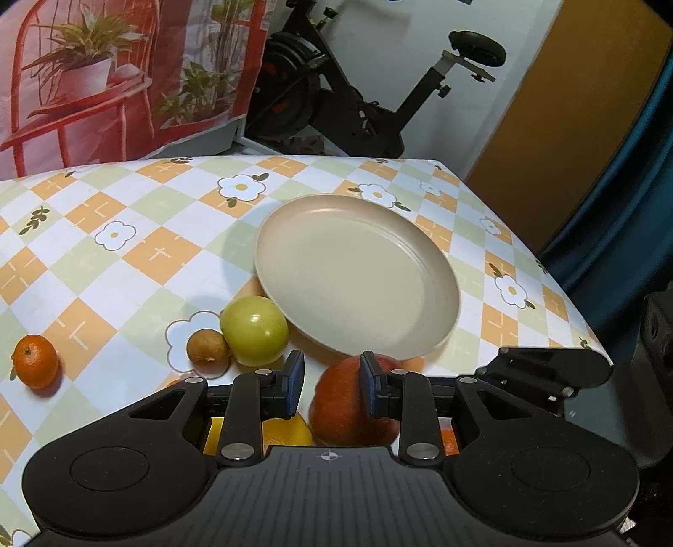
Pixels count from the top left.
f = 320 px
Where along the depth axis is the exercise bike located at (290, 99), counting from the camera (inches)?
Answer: 43.8
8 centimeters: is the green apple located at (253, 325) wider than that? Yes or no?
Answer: No
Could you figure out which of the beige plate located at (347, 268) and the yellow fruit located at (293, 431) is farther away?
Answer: beige plate
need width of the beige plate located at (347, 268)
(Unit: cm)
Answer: 19.0
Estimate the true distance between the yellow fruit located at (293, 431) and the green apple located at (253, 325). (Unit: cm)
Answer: 7.1
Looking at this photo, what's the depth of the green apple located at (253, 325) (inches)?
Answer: 7.4
